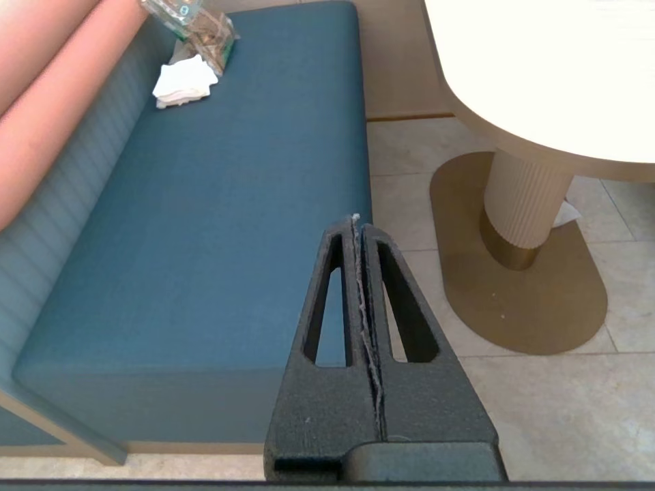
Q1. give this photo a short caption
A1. gripper over a blue booth seat

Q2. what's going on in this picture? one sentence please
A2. a black gripper points out over a blue padded bench with some crumpled white tissue and a clear plastic bag at its far end, next to a rounded white table on a tiled floor.

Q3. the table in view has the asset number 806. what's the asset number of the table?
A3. the table's asset number is 806.

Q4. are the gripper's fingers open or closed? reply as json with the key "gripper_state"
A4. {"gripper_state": "closed"}

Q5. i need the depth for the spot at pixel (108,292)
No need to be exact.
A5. 0.68 m

